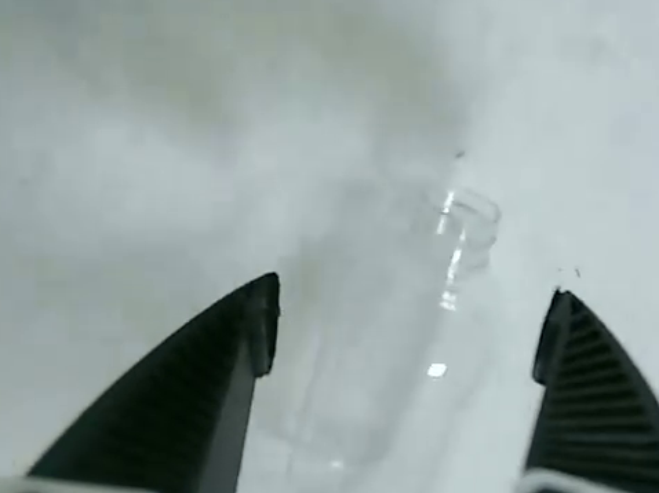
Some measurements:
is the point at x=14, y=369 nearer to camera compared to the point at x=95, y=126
No.
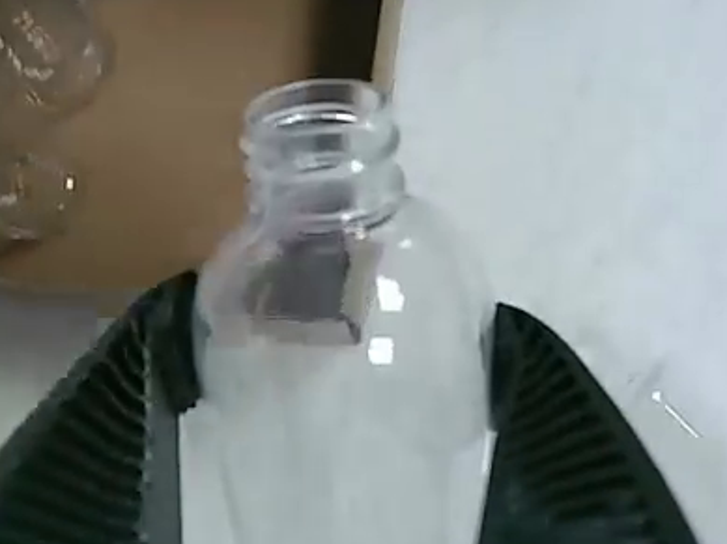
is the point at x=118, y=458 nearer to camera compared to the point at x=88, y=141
Yes.
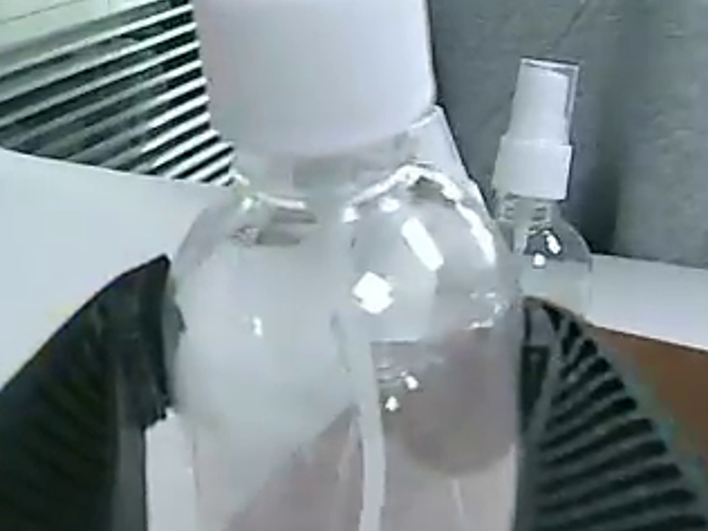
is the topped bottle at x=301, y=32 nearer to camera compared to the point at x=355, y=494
Yes.
